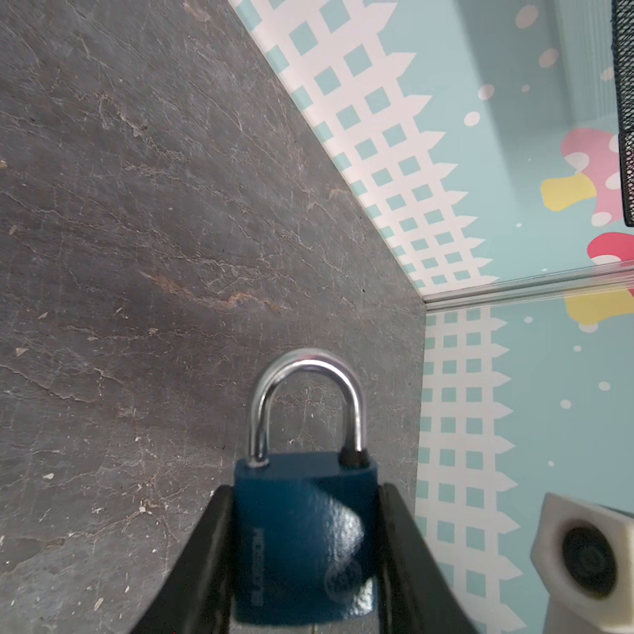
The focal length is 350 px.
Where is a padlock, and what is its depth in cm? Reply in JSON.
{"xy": [306, 498], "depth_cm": 8.3}
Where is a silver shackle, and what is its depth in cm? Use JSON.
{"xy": [306, 360], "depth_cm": 8.7}
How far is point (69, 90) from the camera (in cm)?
26.6
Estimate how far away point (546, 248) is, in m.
0.678
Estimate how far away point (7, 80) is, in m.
0.235
